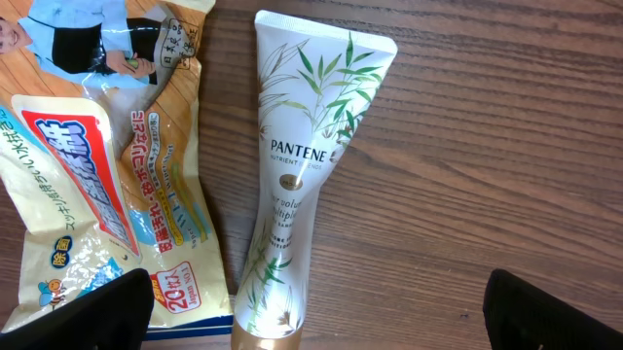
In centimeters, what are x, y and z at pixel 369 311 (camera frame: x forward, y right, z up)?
(25.7, 4.6, -11.1)

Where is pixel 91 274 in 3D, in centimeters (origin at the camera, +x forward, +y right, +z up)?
(19.5, -13.7, -6.2)

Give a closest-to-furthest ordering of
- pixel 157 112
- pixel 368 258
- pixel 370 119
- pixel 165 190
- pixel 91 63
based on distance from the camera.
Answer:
pixel 91 63 → pixel 157 112 → pixel 165 190 → pixel 370 119 → pixel 368 258

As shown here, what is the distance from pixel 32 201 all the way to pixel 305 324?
0.20 meters

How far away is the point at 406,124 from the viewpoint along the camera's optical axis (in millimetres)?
211

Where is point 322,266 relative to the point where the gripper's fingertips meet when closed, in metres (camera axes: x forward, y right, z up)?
(0.145, 0.008, -0.035)

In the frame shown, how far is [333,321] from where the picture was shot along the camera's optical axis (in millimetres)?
257

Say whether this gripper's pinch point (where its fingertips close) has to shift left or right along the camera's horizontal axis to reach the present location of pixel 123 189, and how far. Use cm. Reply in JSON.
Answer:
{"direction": "left", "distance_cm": 9.5}

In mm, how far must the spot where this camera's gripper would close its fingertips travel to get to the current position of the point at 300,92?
101

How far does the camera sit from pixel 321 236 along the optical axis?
0.23m

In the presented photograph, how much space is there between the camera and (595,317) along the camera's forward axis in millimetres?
282

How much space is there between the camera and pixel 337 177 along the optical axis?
0.22m

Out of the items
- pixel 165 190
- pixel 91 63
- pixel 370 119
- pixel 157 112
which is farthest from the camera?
pixel 370 119

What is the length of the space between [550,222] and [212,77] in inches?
10.65

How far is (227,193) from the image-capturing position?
0.704 ft

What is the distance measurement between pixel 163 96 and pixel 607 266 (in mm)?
361

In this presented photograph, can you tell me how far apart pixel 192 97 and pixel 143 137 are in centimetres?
3.3

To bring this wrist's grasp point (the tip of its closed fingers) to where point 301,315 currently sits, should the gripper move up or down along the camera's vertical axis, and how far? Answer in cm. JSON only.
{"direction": "down", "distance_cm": 5.4}

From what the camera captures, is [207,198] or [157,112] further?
[207,198]

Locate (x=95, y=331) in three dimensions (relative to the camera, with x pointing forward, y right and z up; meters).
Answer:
(0.073, -0.050, -0.036)

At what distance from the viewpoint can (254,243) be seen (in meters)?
0.20

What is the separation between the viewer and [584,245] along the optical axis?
0.839 ft

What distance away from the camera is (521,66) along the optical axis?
8.07 inches

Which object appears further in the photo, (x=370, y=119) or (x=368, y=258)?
(x=368, y=258)

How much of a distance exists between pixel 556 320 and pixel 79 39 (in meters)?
0.19

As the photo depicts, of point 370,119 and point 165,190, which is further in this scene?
point 370,119

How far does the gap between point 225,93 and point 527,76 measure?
197 millimetres
